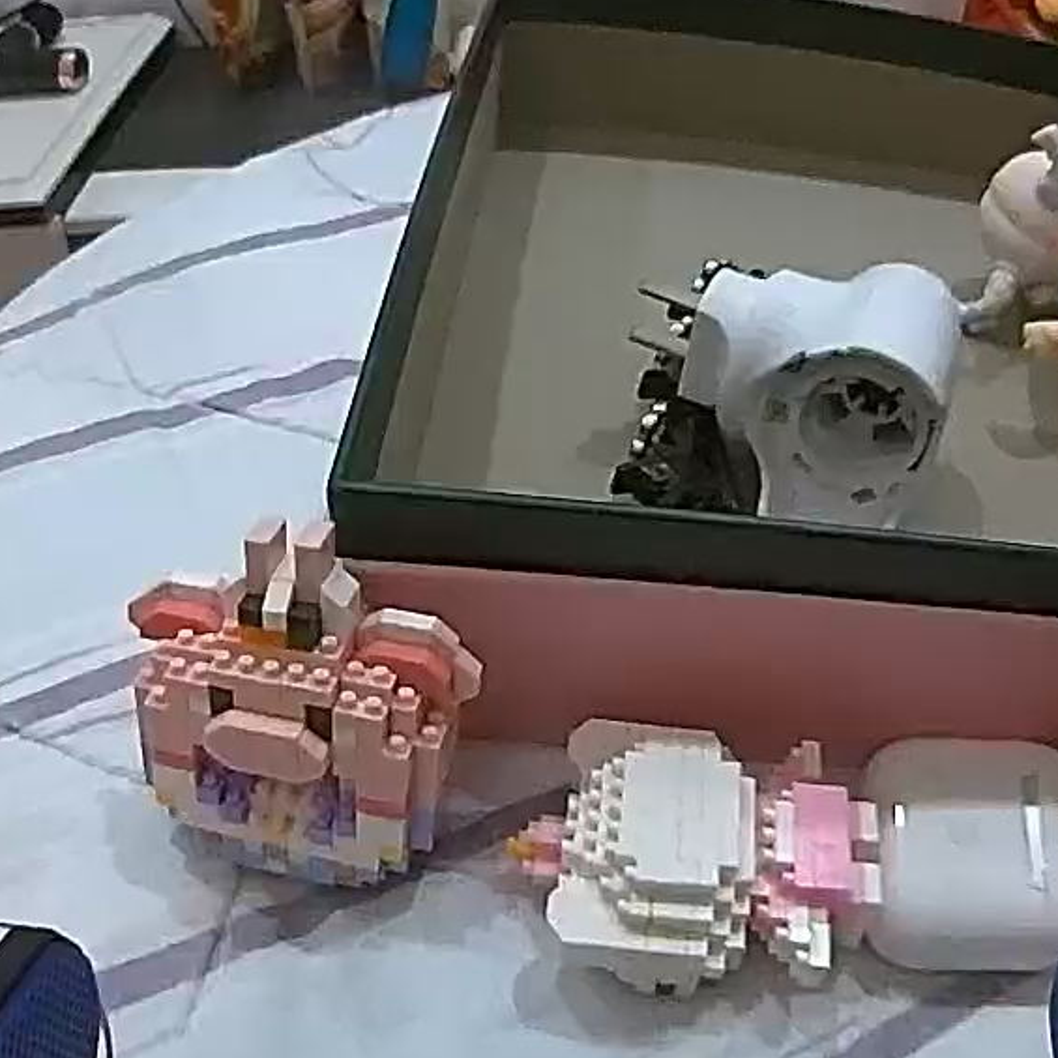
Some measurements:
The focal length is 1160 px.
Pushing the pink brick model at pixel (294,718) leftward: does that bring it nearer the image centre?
No
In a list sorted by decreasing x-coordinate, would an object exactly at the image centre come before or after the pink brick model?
Before
